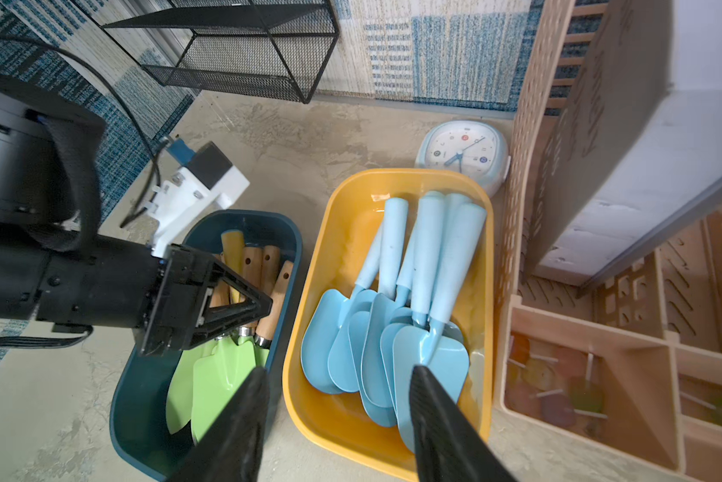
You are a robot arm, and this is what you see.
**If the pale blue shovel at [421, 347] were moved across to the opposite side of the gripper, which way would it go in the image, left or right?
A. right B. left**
B

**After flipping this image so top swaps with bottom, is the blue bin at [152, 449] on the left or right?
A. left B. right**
A

